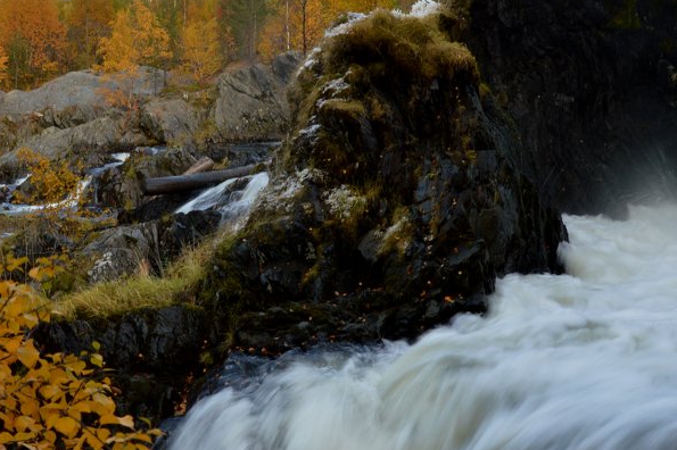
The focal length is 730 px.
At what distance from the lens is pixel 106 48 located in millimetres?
42310

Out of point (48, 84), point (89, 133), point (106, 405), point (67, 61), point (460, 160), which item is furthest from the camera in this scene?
point (67, 61)

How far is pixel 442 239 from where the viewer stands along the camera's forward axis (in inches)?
332

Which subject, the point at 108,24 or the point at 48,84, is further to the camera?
the point at 108,24

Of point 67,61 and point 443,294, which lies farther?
point 67,61

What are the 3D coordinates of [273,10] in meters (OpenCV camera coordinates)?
(-5.45, -18.05, 59.18)

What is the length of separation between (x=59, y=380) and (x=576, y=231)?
9575 millimetres

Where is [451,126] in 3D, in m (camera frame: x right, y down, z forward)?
(1.35, -1.23, 9.02)

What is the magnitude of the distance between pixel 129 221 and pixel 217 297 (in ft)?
24.7

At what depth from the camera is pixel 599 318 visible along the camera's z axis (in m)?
7.86

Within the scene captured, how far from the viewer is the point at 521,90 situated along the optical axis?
1240cm

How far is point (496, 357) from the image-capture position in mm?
6995

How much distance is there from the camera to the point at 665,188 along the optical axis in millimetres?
13538

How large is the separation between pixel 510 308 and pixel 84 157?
71.0 ft

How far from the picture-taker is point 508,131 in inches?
402

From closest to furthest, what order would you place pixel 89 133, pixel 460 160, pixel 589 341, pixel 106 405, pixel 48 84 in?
pixel 106 405 < pixel 589 341 < pixel 460 160 < pixel 89 133 < pixel 48 84

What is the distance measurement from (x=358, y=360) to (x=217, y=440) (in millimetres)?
1571

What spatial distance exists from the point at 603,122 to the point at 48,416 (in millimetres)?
11947

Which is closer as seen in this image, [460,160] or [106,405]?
[106,405]

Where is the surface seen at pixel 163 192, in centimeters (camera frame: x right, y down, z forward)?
(-374, -70, 1513)

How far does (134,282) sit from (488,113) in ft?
17.0

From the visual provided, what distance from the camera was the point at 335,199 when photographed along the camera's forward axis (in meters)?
8.35

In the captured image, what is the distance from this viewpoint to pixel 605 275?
986cm
